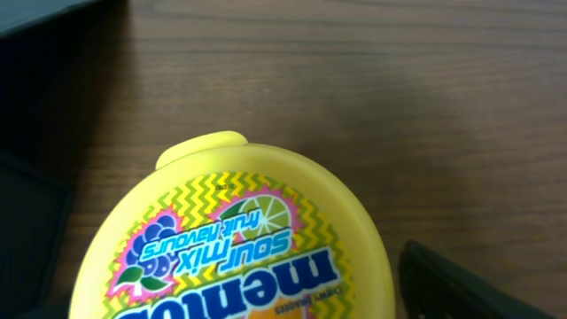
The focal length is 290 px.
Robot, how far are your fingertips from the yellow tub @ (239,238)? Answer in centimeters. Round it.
3 centimetres
